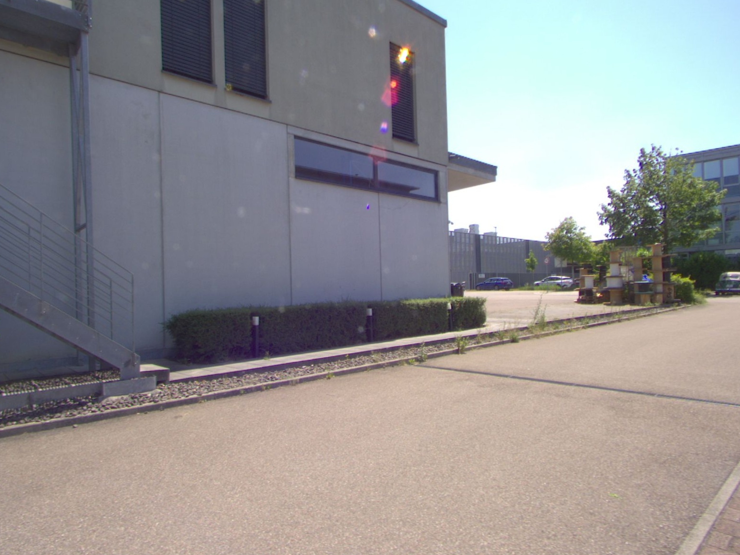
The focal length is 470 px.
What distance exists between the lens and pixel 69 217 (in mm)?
7508

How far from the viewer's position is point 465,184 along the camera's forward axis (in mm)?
17126

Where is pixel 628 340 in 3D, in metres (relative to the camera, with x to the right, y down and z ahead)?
(6.27, 1.47, 11.73)

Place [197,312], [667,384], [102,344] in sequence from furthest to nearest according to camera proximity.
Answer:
[197,312]
[667,384]
[102,344]

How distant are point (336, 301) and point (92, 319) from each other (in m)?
5.67

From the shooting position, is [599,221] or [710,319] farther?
[599,221]

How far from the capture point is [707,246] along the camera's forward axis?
40.4 meters

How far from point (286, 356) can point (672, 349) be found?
7.98 metres

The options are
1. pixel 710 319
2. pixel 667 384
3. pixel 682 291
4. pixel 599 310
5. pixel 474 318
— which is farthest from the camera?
pixel 682 291

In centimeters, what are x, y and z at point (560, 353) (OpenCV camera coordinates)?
(386, 150, 972)

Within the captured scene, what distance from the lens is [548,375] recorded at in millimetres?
7484

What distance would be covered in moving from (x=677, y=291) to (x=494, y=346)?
61.0 feet

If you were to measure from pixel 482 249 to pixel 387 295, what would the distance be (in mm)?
70687

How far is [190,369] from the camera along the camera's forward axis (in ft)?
24.0

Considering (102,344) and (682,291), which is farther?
(682,291)

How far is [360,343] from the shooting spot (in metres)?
10.3

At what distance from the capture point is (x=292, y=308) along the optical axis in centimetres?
905

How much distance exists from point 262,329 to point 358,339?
240 cm

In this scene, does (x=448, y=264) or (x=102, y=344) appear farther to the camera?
(x=448, y=264)

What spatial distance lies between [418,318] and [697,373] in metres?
5.68

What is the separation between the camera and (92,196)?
685 centimetres

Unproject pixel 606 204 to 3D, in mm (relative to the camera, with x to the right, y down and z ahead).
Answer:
(18503, -5549, 37934)

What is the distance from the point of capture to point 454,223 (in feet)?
48.4
